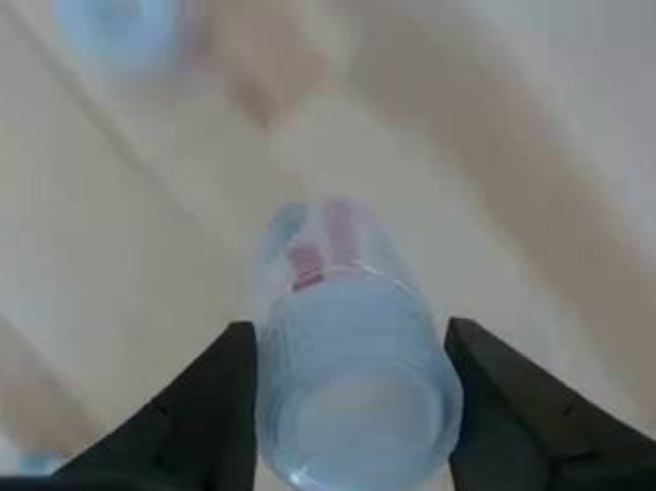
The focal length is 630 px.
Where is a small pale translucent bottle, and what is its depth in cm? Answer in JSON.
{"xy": [350, 367], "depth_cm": 8.0}
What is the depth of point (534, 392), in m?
0.076
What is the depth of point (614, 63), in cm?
21.5
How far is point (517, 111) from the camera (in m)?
0.223
